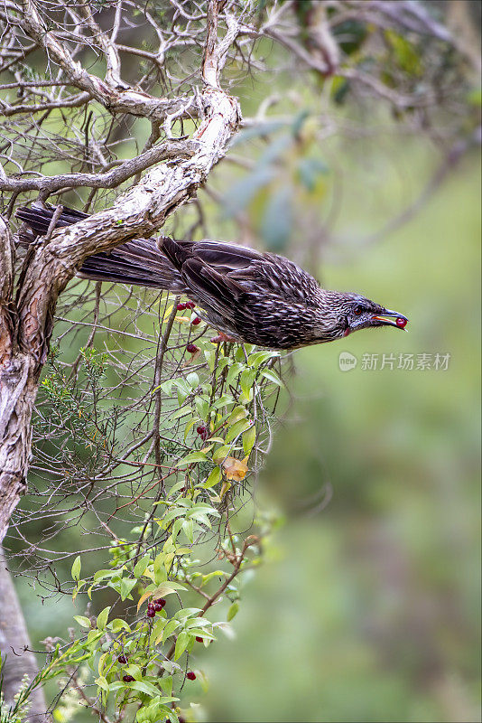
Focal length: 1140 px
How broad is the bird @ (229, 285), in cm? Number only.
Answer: 8.0
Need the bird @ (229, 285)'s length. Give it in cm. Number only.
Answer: 34.0
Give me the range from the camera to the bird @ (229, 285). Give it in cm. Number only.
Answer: 95.1
